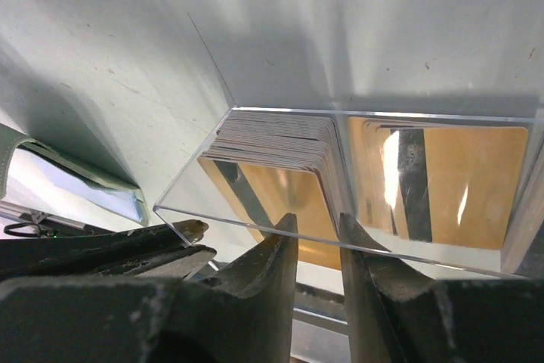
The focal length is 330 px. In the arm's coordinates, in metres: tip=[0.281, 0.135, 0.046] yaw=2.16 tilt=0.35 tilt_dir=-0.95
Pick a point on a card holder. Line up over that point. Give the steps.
Card holder: at (79, 178)
Spot straight below the gripper: (341, 167)
Error right in the image ≈ -0.169 m
Error up in the image ≈ -0.039 m
Image right, in the arm's axes = (cos(yaw), sin(yaw)) = (cos(2.16), sin(2.16)) = (-0.556, 0.831)
Image up, in the arm's axes = (-sin(yaw), cos(yaw)) = (-0.831, -0.556)
Move = error right × image right + error up × image up = -0.169 × (-0.556, 0.831) + (-0.039) × (-0.831, -0.556) = (0.126, -0.119) m
Target = tip + move = (0.281, 0.135) + (0.126, -0.119) = (0.407, 0.016) m
Length of the move = √(0.126² + (-0.119)²) = 0.173 m
Lined up before moving (within 0.02 m)? 0.173 ≥ 0.02, so no
